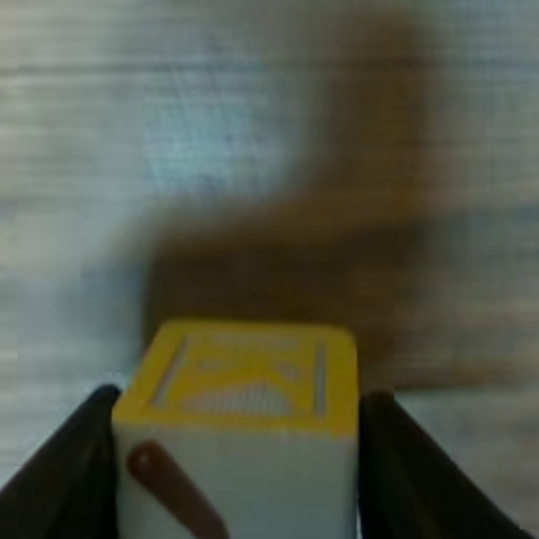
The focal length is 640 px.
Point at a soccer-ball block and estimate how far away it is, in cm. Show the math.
Pixel: (240, 400)
Edge pixels: (114, 433), (355, 433)
Span in the image = 355 - 114 = 241 px
True span ~ 2.9 cm
Depth = focal length * true span / span in the image = 640 * 2.9 / 241 = 7.7 cm
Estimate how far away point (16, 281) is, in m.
0.107
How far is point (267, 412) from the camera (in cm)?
7.9
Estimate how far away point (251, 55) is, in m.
0.096
